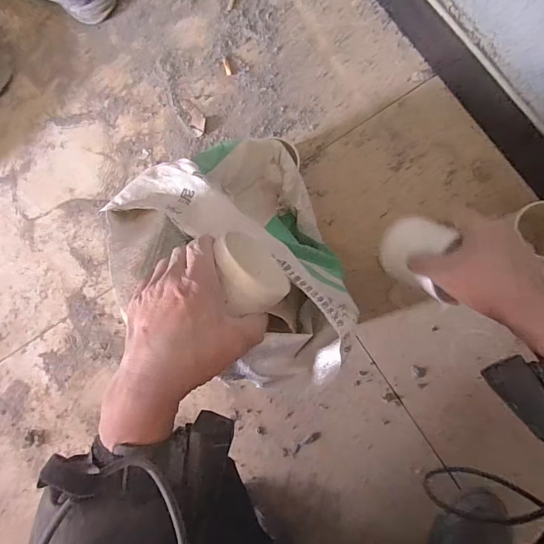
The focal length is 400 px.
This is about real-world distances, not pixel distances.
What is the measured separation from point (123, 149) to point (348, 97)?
40.2 cm

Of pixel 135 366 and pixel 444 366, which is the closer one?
pixel 135 366

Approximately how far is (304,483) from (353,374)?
187 mm

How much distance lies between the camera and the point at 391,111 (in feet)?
2.246

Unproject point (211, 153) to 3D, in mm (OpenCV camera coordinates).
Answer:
(-88, -168, 557)

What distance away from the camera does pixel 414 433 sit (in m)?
0.647

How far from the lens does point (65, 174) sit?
2.288 ft

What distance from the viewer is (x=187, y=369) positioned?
0.291 meters

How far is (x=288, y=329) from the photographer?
507mm

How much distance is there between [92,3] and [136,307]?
64.6 centimetres

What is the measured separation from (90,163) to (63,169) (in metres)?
0.054

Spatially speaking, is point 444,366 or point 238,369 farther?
point 444,366

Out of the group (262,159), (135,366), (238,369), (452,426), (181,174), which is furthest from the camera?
(452,426)

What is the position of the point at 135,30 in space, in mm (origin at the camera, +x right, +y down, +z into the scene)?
(-252, -440, 700)

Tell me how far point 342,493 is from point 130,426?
487 millimetres

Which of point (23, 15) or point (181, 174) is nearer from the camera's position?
point (181, 174)

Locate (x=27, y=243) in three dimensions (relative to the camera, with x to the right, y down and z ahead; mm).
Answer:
(-455, -53, 698)

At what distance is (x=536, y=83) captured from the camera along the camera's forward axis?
0.558m

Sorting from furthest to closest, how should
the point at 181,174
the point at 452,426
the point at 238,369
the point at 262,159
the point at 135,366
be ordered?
the point at 452,426 → the point at 262,159 → the point at 181,174 → the point at 238,369 → the point at 135,366

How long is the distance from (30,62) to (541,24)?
2.674ft

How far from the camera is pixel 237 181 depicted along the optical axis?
1.928ft

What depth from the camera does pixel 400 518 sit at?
63.4 cm

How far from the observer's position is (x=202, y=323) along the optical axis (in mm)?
303
